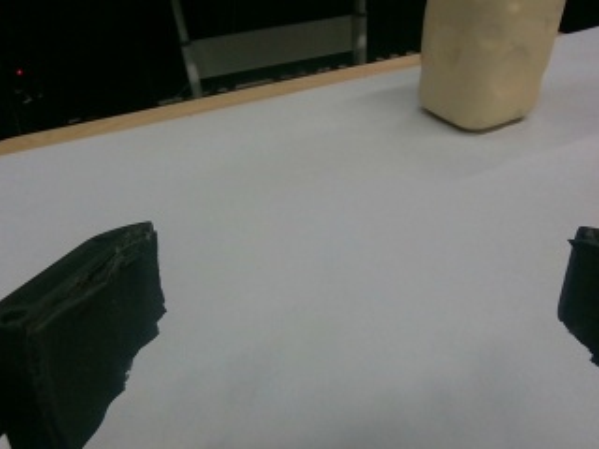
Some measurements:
### How far off is point (364, 201) from whoever took this picture?
268 millimetres

### Could you check if point (313, 167) is closer to the camera than 530 millimetres? Return a boolean.
true

### Depth estimate for point (519, 197), please.
257 millimetres

